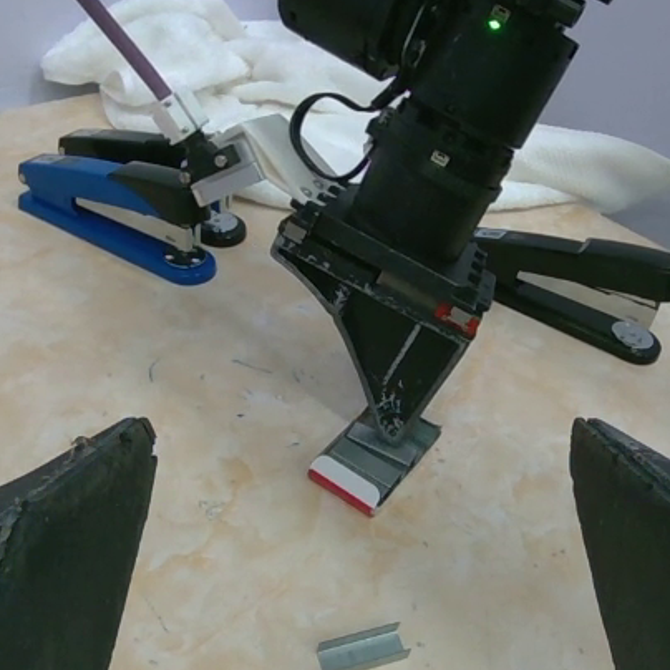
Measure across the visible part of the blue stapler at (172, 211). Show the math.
Physical size ~ 13.3 cm
Endpoints: (55, 154), (237, 243)
Size in pixels = sqrt((237 - 55)**2 + (243 - 154)**2) = 203 px
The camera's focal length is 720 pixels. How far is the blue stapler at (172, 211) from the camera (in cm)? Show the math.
Distance = focal length * physical size / size in pixels = 720 * 13.3 / 203 = 47.2 cm
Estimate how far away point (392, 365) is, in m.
0.342
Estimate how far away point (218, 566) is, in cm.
31.5
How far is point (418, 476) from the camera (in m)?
0.372
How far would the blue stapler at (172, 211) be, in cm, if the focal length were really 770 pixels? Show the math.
Distance = focal length * physical size / size in pixels = 770 * 13.3 / 203 = 50.4 cm
